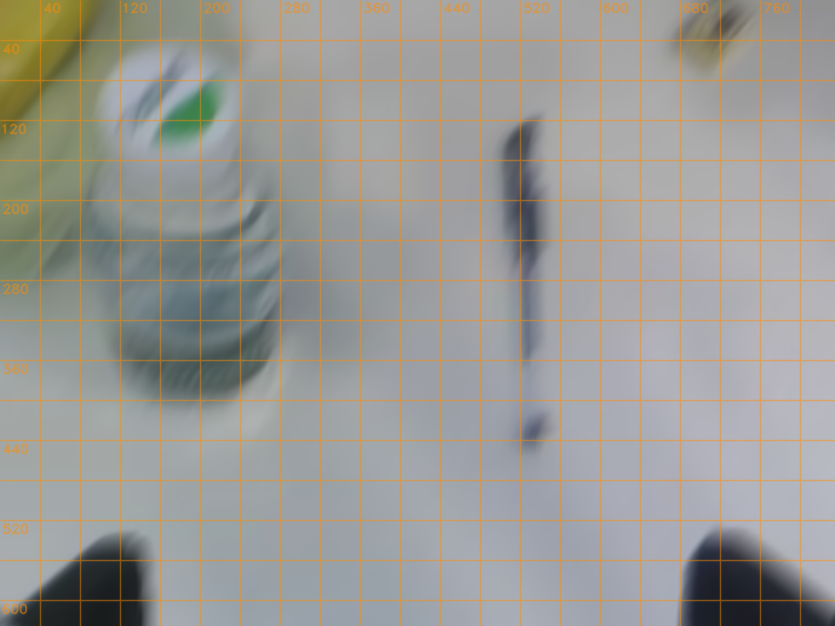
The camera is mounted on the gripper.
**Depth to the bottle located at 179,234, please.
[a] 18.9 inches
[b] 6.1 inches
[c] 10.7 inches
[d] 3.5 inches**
[c] 10.7 inches

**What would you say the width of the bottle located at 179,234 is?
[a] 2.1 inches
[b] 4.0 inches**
[a] 2.1 inches

